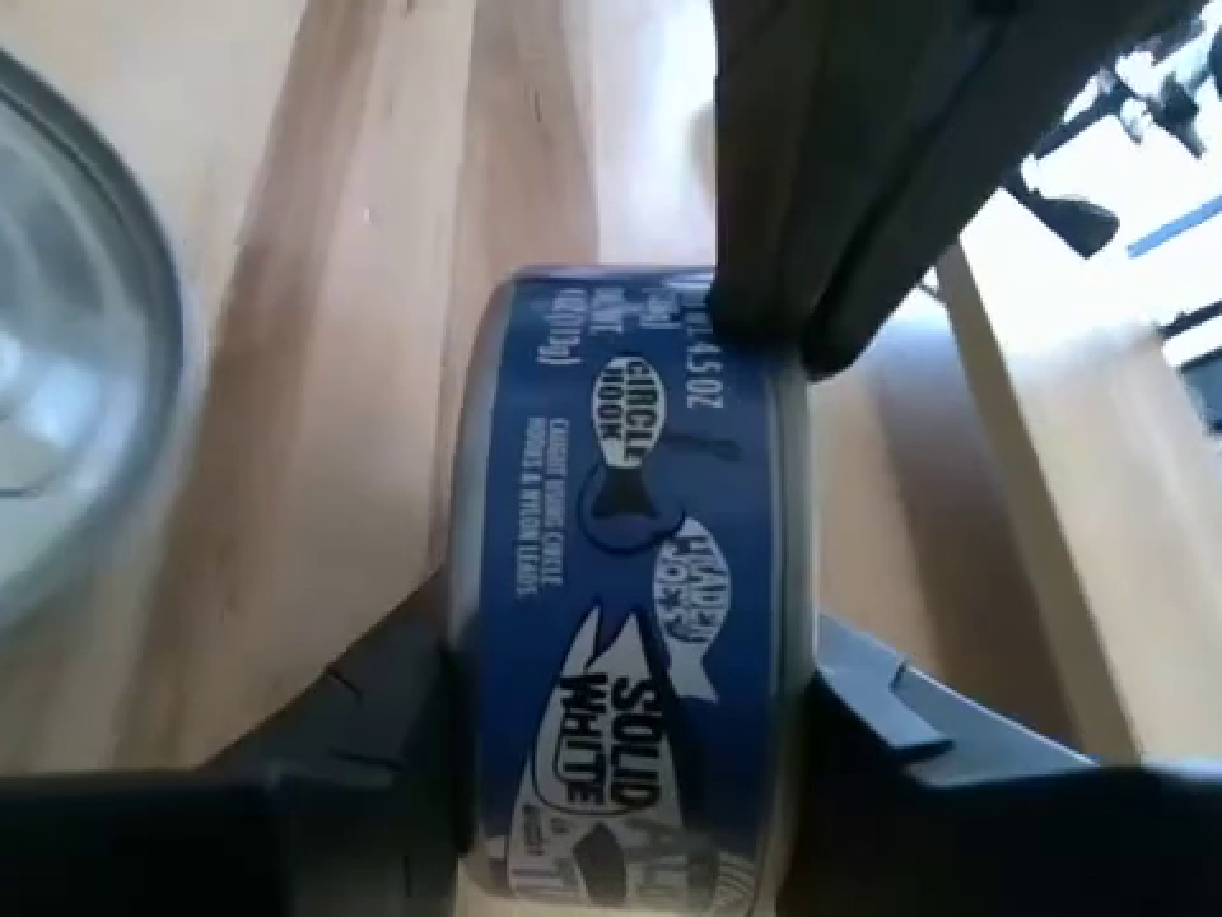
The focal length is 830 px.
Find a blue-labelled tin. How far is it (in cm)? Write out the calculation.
Position in the image: (630, 480)
Endpoints: (451, 592), (808, 592)
Size in pixels = 808 - 451 = 357 px
Real size ≈ 3.3 cm
Depth = focal length · real size / size in pixels = 830 · 3.3 / 357 = 7.7 cm
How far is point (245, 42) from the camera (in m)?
0.18
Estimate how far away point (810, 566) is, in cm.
7.6
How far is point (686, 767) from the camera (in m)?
0.08
